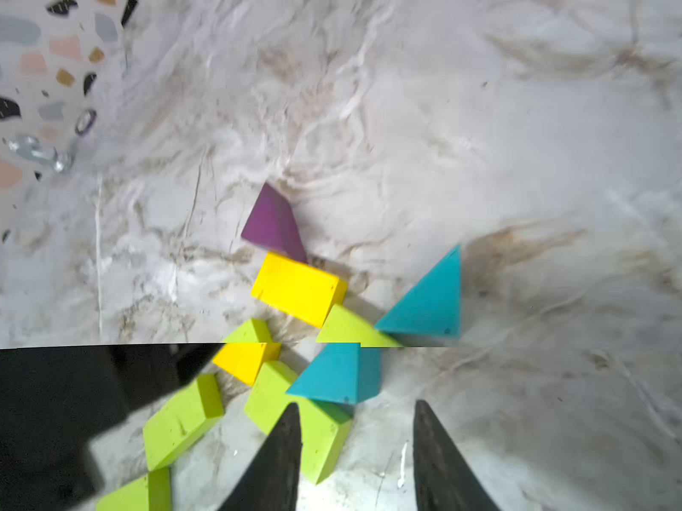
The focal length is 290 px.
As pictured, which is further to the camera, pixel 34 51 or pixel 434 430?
pixel 34 51

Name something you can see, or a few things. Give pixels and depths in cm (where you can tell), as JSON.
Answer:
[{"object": "lime block", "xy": [308, 425]}, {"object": "teal triangle", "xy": [335, 371], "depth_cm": 14.7}]

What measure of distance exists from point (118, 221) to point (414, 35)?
333 mm

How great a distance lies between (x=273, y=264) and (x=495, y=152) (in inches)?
6.11

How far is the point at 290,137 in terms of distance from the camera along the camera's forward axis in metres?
0.246

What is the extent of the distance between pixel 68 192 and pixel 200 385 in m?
0.354

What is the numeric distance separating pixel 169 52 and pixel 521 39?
0.412 meters

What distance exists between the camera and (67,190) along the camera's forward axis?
389 mm

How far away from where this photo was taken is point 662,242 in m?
0.124

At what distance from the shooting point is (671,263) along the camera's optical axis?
0.394 ft

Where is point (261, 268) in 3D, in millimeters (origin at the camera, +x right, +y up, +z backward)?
(-53, -8, -198)

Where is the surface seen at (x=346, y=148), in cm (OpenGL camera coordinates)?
(0.5, 7.5, -21.7)

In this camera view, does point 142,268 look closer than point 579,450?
No

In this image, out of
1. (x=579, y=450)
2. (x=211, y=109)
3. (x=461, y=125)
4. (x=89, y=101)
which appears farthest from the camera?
(x=89, y=101)

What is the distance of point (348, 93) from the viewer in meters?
0.233

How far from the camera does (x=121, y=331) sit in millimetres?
264

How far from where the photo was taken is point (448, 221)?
6.63 inches

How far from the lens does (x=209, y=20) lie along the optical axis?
1.196 ft
